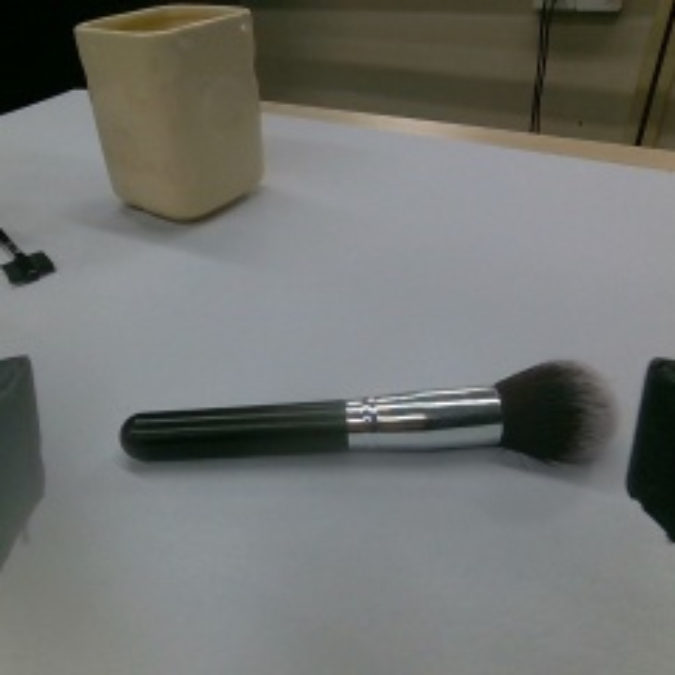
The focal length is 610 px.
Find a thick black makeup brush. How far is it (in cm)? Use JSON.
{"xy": [541, 414], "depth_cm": 19.4}
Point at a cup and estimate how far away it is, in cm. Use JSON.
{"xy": [164, 54], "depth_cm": 31.1}
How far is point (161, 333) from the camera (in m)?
0.280
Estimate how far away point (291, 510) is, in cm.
19.4
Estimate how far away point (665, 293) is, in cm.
27.3
